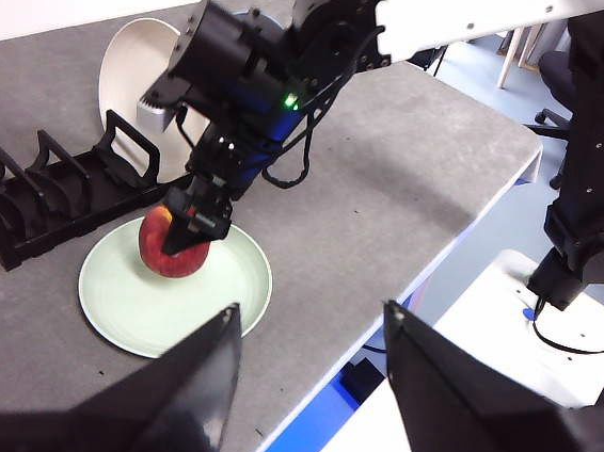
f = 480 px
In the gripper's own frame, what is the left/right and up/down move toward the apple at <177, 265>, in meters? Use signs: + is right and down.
[-0.137, 0.144]
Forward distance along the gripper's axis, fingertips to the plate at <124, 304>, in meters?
0.333
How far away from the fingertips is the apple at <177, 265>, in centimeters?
38.6
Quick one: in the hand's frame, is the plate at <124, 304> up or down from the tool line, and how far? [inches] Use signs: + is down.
7.5
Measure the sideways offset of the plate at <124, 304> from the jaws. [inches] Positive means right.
-7.8
